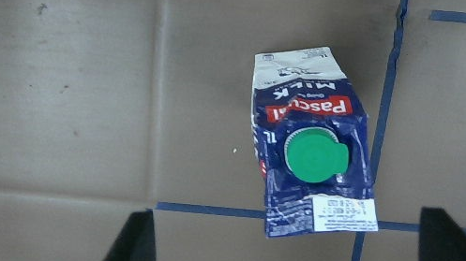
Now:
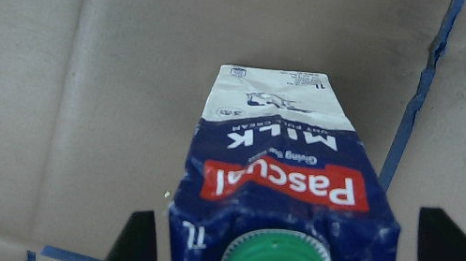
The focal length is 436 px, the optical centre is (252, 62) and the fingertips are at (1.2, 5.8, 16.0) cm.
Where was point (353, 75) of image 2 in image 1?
[347, 43]
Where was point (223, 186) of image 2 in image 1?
[278, 115]
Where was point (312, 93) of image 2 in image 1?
[319, 61]
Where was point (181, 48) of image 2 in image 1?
[225, 49]
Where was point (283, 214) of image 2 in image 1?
[310, 120]
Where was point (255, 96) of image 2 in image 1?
[283, 70]
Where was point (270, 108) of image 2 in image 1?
[294, 75]
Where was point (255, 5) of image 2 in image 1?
[270, 10]
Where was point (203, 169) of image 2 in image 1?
[265, 110]
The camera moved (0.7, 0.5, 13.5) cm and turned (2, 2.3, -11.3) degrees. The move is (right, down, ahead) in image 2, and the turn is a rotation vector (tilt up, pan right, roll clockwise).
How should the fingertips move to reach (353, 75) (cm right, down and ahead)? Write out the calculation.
Same point in image 1: (347, 43)
Lens distortion: small
Corrected for the turn = (347, 43) rotated by (-2, -2.3, 11.3) degrees = (329, 75)
Parallax in x = 329 - 353 = -24 px
Pixels from centre = 329 - 252 = 77 px
Depth = (focal length * move right - pixels from centre * move ahead) / parallax = (436 * 0.7 - 77 * 13.5) / (-24) = (305.2 - 1039.5) / (-24) = -734.3 / (-24) = 30.6 cm
Right of the camera = (x - centre x) * depth / focal length = (353 - 252) * 30.6 / 436 = 7.1 cm
Down from the camera = (y - centre y) * depth / focal length = (75 - 62) * 30.6 / 436 = 0.9 cm
Offset = (right, down, depth) - fingertips = (7.1, 0.9, 30.6) - (1.2, 5.8, 16.0) = (5.9, -4.9, 14.6) cm
Would the fingertips close on that exact spot? no
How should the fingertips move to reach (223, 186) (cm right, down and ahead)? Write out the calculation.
Same point in image 1: (278, 115)
Lens distortion: small
Corrected for the turn = (278, 115) rotated by (-2, -2.3, 11.3) degrees = (248, 133)
Parallax in y = 133 - 186 = -53 px
Pixels from centre = 133 - 62 = 71 px
Depth = (focal length * move down - pixels from centre * move ahead) / parallax = (436 * 0.5 - 71 * 13.5) / (-53) = (218 - 958.5) / (-53) = -740.5 / (-53) = 14.0 cm
Right of the camera = (x - centre x) * depth / focal length = (223 - 252) * 14.0 / 436 = -0.9 cm
Down from the camera = (y - centre y) * depth / focal length = (186 - 62) * 14.0 / 436 = 4.0 cm
Offset = (right, down, depth) - fingertips = (-0.9, 4.0, 14.0) - (1.2, 5.8, 16.0) = (-2.1, -1.8, -2.0) cm
Would the fingertips close on that exact spot? no
